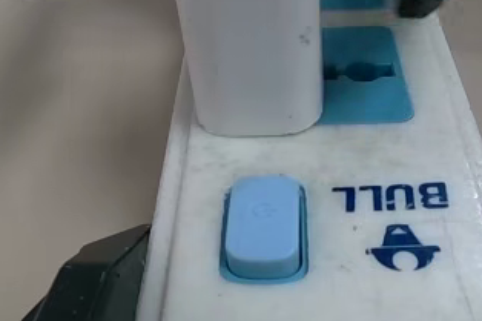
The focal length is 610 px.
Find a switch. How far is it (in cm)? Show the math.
Position in the image: (261, 237)
Edge pixels: (226, 228), (301, 228)
Apparent span = 301 − 226 = 75 px
Real span ≈ 1.1 cm
Depth = focal length × real span / apparent span = 610 × 1.1 / 75 = 8.9 cm
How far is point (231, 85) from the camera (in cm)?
9.9
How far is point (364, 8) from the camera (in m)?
0.14
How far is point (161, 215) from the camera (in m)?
0.10
